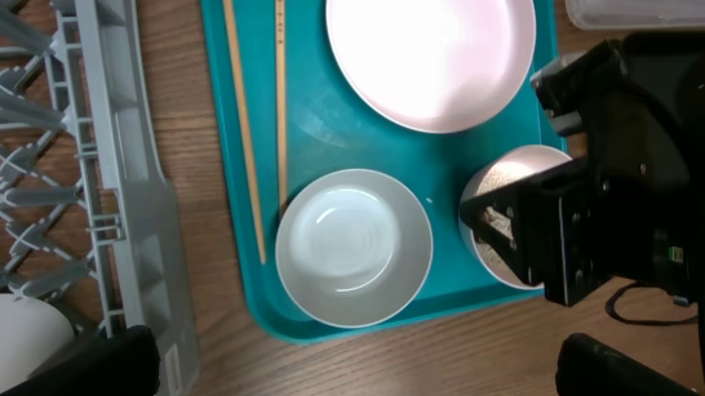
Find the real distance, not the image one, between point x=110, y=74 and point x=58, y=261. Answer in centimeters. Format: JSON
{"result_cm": 15.2}
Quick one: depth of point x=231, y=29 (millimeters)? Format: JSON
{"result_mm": 330}
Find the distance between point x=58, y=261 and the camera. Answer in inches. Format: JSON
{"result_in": 12.3}
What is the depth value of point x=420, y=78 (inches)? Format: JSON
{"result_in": 14.3}
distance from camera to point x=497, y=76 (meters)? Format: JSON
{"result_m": 0.377}
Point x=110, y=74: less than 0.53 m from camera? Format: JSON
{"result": true}
